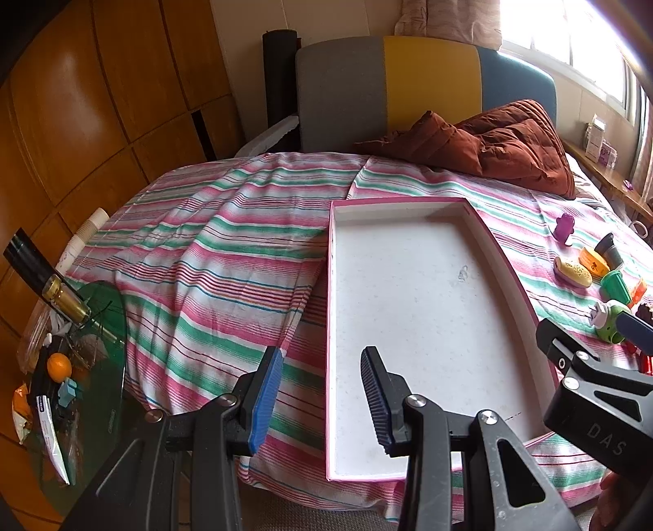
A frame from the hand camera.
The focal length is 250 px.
Please tell me the depth of the surface at (440, 317) as seen from the camera.
1: 100 mm
2: 212 mm
3: 22 mm
4: 47 mm
-> 2: 212 mm
Camera-to-surface at (216, 368) range?
1: 210 mm
2: 325 mm
-> 1: 210 mm
Is distance camera to the surface at (366, 456) smaller than 400 mm?
1: No
2: Yes
-> 2: Yes
Check which of the surface at (383, 427) and the surface at (522, 208) is farther from the camera.
1: the surface at (383, 427)
2: the surface at (522, 208)
-> 2: the surface at (522, 208)
What's the depth to the surface at (358, 364)?
1: 197 mm
2: 96 mm
-> 1: 197 mm
What depth would a depth sensor at the camera report for the surface at (383, 487)?
1: 135 mm
2: 236 mm
-> 1: 135 mm
